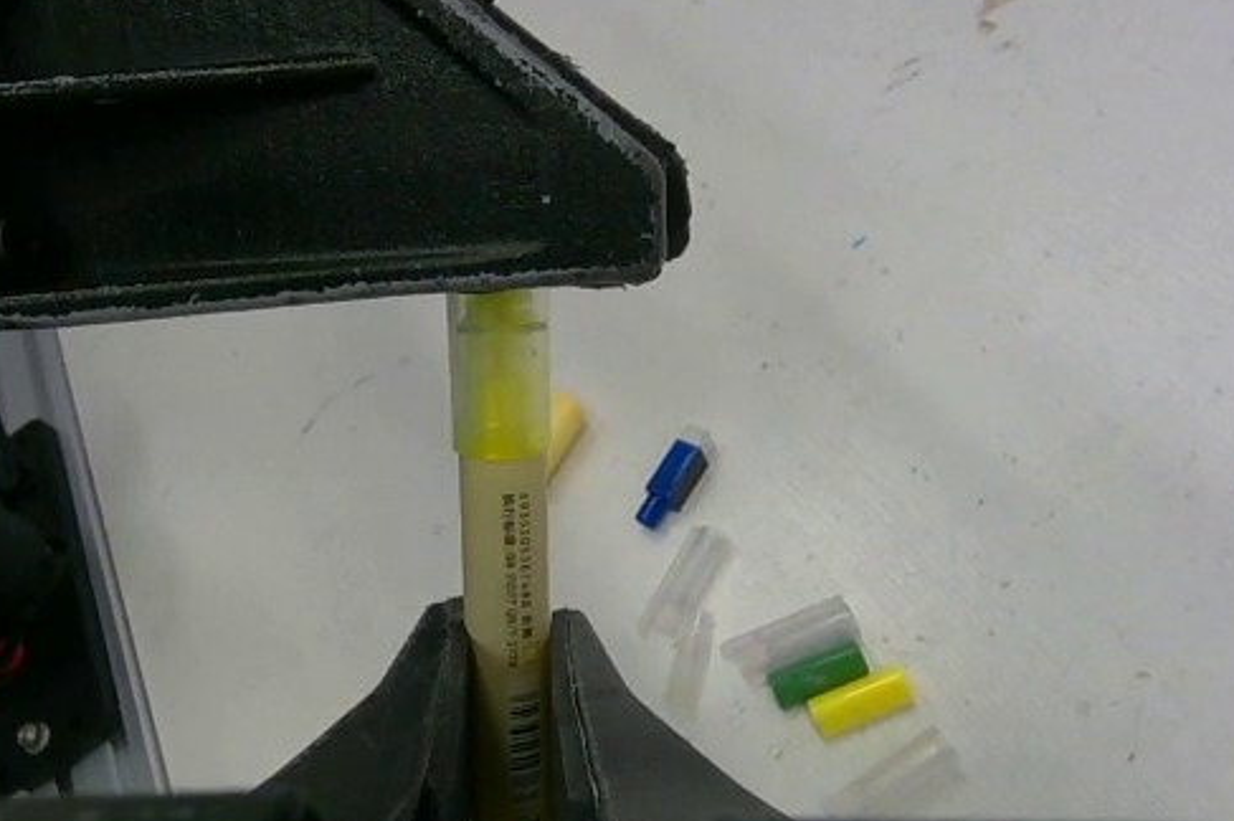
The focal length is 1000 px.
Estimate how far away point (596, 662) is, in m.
0.118
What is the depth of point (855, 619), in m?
0.323
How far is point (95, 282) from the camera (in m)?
0.112
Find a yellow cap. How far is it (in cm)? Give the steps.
Position in the image: (867, 700)
Opposite edges: (814, 722), (910, 683)
Size in the image = sqrt((910 - 814)^2 + (722 - 683)^2) = 104 px
Physical size: about 3.1 cm
Distance from the camera = focal length * physical size / size in the image = 1000 * 3.1 / 104 = 29.8 cm
